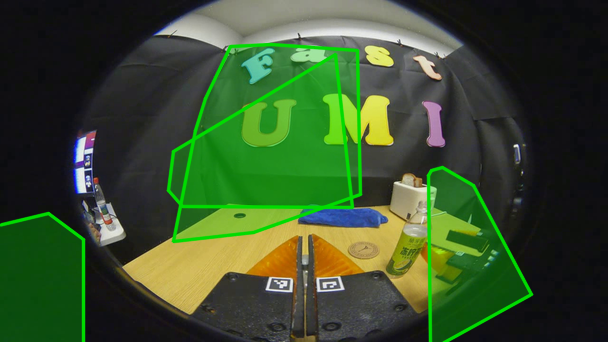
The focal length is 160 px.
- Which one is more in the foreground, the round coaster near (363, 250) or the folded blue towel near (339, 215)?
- The round coaster is closest.
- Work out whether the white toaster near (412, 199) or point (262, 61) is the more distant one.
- point (262, 61)
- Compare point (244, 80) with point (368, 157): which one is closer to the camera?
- Point (368, 157) is in front.
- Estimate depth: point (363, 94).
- Depth: 63.2 cm.
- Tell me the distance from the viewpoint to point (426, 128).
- Its depth is about 56.8 cm.
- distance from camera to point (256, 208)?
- 67.8 cm, roughly.
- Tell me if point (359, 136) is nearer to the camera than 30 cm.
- no
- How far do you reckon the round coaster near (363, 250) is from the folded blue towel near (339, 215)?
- Close to 20.5 cm.
